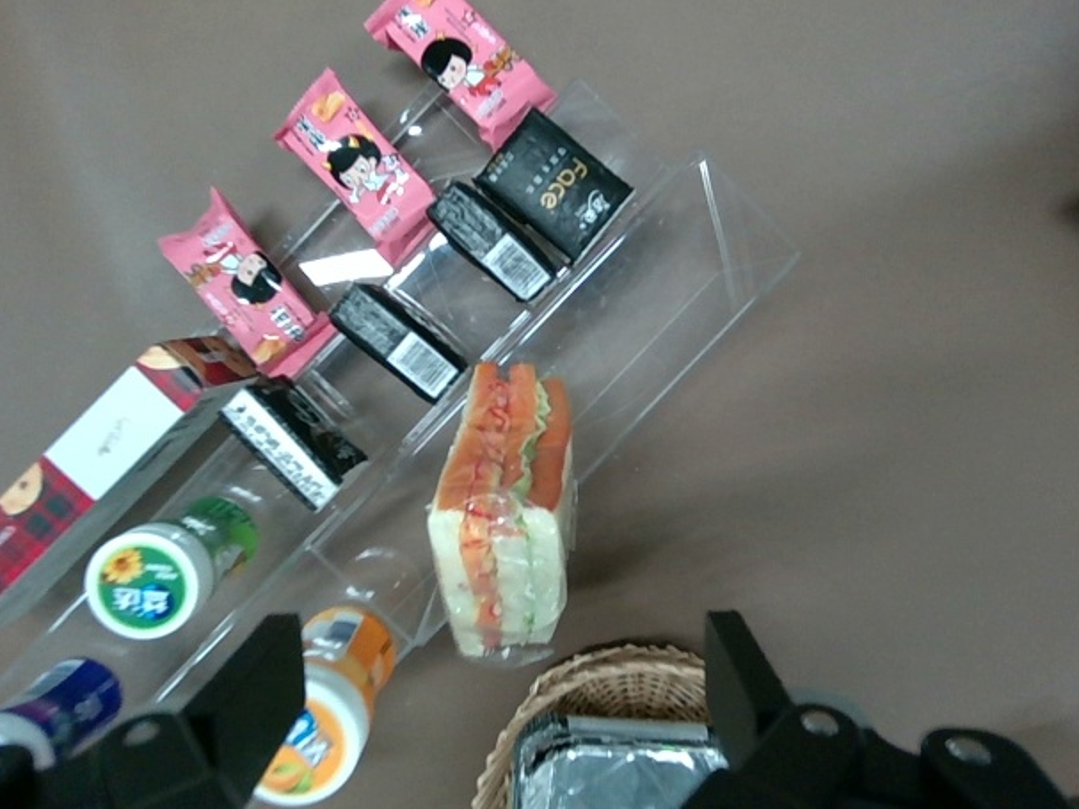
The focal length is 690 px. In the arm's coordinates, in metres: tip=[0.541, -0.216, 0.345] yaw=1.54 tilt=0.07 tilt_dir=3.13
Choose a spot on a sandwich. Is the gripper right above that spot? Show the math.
Sandwich: at (502, 516)
Where the gripper would land: (528, 514)
Offset right in the picture ~ -0.010 m
Offset up in the picture ~ -0.001 m
Picture right, in the arm's axes = (cos(yaw), sin(yaw)) = (cos(1.54), sin(1.54)) = (0.031, 1.000)
Picture up, in the arm's axes = (-sin(yaw), cos(yaw)) = (-1.000, 0.031)
Move = offset right * picture right + offset up * picture up = -0.010 * (0.031, 1.000) + (-0.001) * (-1.000, 0.031) = (0.001, -0.010) m
Target = tip + move = (0.541, -0.216) + (0.001, -0.010) = (0.542, -0.226) m
Distance to move = sqrt(0.001**2 + (-0.010)**2) = 0.010 m
Lined up (within 0.02 m)? 0.010 < 0.02, so yes
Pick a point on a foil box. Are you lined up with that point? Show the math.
Foil box: at (599, 776)
Where the gripper would land: (528, 514)
Offset right in the picture ~ 0.033 m
Offset up in the picture ~ -0.212 m
Picture right, in the arm's axes = (cos(yaw), sin(yaw)) = (cos(1.54), sin(1.54)) = (0.031, 1.000)
Picture up, in the arm's axes = (-sin(yaw), cos(yaw)) = (-1.000, 0.031)
Move = offset right * picture right + offset up * picture up = 0.033 * (0.031, 1.000) + (-0.212) * (-1.000, 0.031) = (0.213, 0.026) m
Target = tip + move = (0.541, -0.216) + (0.213, 0.026) = (0.754, -0.190) m
Distance to move = sqrt(0.213**2 + 0.026**2) = 0.215 m
Lined up (within 0.02 m)? 0.215 >= 0.02, so no
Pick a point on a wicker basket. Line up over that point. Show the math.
Wicker basket: at (599, 685)
Where the gripper would land: (528, 514)
Offset right in the picture ~ 0.035 m
Offset up in the picture ~ -0.171 m
Picture right, in the arm's axes = (cos(yaw), sin(yaw)) = (cos(1.54), sin(1.54)) = (0.031, 1.000)
Picture up, in the arm's axes = (-sin(yaw), cos(yaw)) = (-1.000, 0.031)
Move = offset right * picture right + offset up * picture up = 0.035 * (0.031, 1.000) + (-0.171) * (-1.000, 0.031) = (0.172, 0.030) m
Target = tip + move = (0.541, -0.216) + (0.172, 0.030) = (0.713, -0.186) m
Distance to move = sqrt(0.172**2 + 0.030**2) = 0.175 m
Lined up to begin with (within 0.02 m)? 0.175 >= 0.02, so no
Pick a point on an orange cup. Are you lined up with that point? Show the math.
Orange cup: at (324, 712)
Where the gripper would land: (528, 514)
Offset right in the picture ~ -0.086 m
Offset up in the picture ~ -0.086 m
Picture right, in the arm's axes = (cos(yaw), sin(yaw)) = (cos(1.54), sin(1.54)) = (0.031, 1.000)
Picture up, in the arm's axes = (-sin(yaw), cos(yaw)) = (-1.000, 0.031)
Move = offset right * picture right + offset up * picture up = -0.086 * (0.031, 1.000) + (-0.086) * (-1.000, 0.031) = (0.083, -0.089) m
Target = tip + move = (0.541, -0.216) + (0.083, -0.089) = (0.624, -0.305) m
Distance to move = sqrt(0.083**2 + (-0.089)**2) = 0.122 m
Lined up (within 0.02 m)? 0.122 >= 0.02, so no
